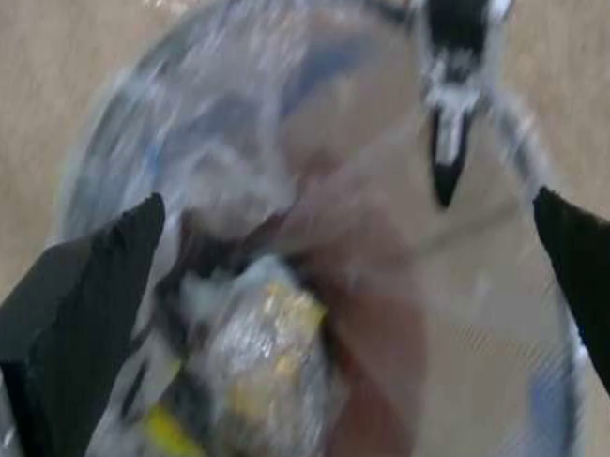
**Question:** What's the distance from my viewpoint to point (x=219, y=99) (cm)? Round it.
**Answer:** Roughly 22 centimetres

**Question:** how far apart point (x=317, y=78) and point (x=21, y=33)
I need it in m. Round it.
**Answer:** Roughly 0.40 metres

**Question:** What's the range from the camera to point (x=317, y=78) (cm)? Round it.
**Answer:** Roughly 26 centimetres

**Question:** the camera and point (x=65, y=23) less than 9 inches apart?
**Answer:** No

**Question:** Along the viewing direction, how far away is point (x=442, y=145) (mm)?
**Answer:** Roughly 264 millimetres

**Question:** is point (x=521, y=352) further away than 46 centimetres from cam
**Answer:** No

